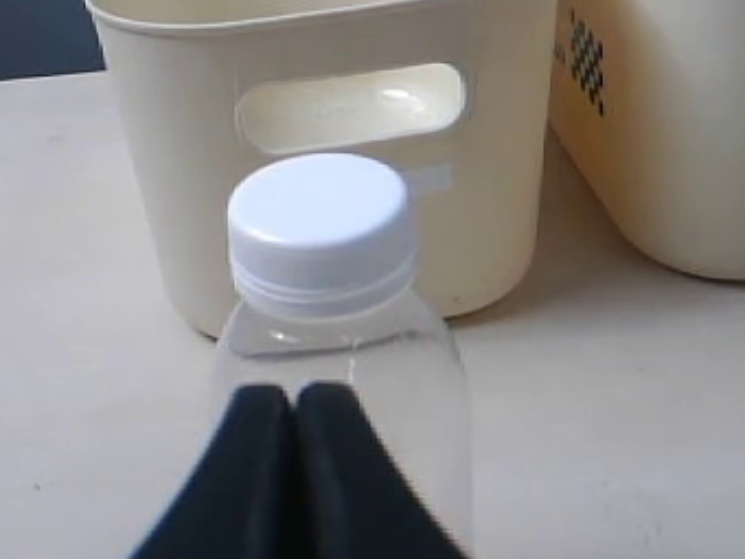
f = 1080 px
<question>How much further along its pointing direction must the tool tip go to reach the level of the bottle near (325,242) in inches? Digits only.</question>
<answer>3.7</answer>
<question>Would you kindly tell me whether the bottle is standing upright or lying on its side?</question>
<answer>The bottle is standing upright.</answer>
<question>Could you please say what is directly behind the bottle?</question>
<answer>A cream-coloured bin with a handle slot</answer>
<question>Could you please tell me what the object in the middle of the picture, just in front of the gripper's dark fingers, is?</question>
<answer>It is a clear bottle with a white cap.</answer>
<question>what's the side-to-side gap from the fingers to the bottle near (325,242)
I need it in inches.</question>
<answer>0.3 to the right</answer>
